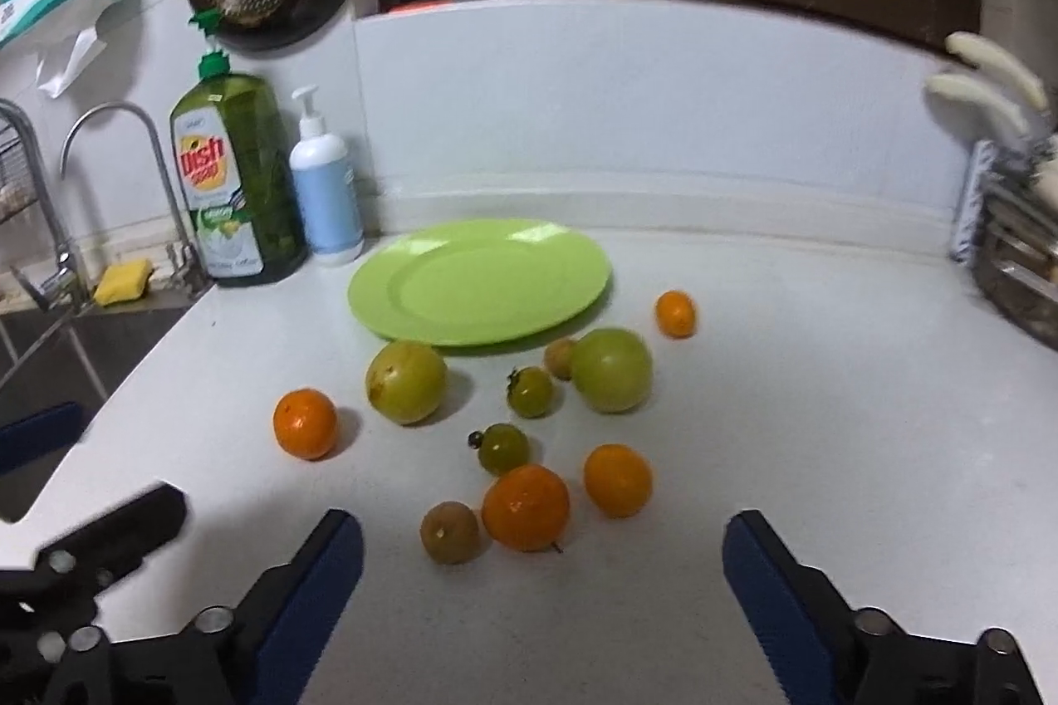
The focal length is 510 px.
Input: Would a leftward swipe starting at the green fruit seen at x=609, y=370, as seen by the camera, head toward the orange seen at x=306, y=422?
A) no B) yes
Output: B)
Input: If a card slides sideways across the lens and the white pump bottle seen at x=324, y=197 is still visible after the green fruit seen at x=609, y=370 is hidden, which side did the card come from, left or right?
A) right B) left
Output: A)
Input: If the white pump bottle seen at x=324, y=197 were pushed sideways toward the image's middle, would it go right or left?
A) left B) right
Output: B)
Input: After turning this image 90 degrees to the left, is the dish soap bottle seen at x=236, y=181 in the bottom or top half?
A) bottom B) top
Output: A)
